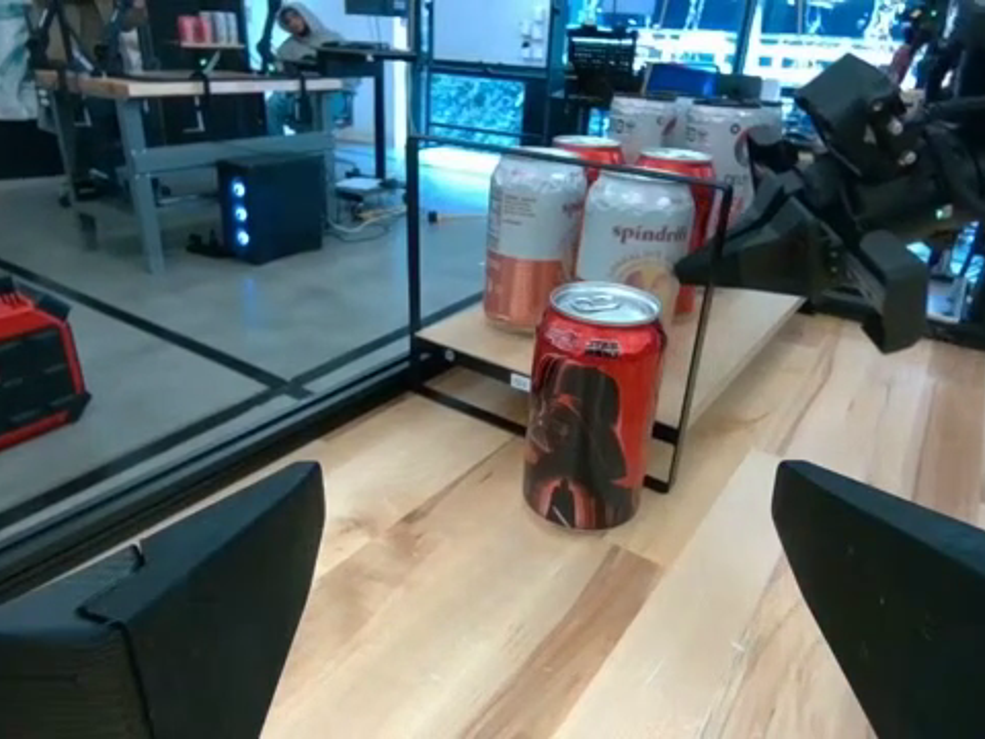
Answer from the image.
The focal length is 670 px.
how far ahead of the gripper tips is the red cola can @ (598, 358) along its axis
18.6 cm along the approach axis.
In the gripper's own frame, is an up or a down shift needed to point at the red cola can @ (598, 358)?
Go down.
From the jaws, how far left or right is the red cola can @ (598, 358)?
That's 3.8 cm right.
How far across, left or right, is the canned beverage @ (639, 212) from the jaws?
About 7.4 cm right, I think.
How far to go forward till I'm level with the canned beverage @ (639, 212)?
I'd say 28.9 cm.
